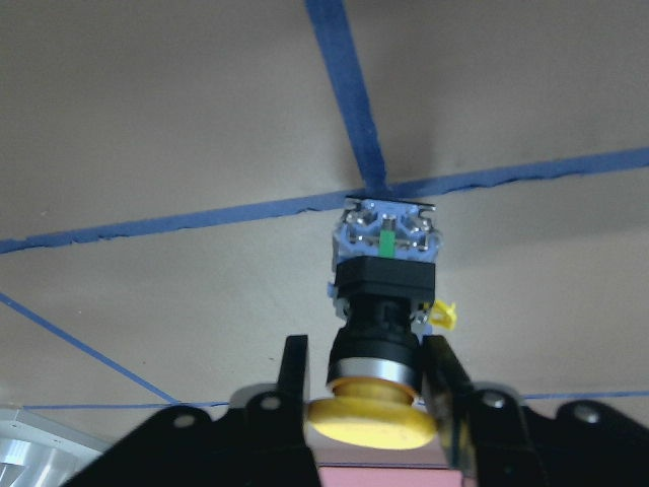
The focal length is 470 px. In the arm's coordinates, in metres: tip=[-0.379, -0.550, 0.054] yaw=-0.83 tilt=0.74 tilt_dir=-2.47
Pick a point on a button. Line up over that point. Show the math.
Button: at (385, 274)
Spot straight below the gripper: (366, 357)
Offset right in the image ≈ 0.005 m
Offset up in the image ≈ 0.024 m
Image right, in the arm's axes = (cos(yaw), sin(yaw)) = (cos(-0.83), sin(-0.83)) = (0.675, -0.738)
Image up, in the arm's axes = (-sin(yaw), cos(yaw)) = (0.738, 0.675)
Move = offset right · image right + offset up · image up = 0.005 · (0.675, -0.738) + 0.024 · (0.738, 0.675) = (0.021, 0.013) m
New position = tip + move = (-0.379, -0.550) + (0.021, 0.013) = (-0.358, -0.537) m
Distance to move = √(0.021² + 0.013²) = 0.025 m
Lined up already (within 0.02 m)? 0.025 ≥ 0.02, so no
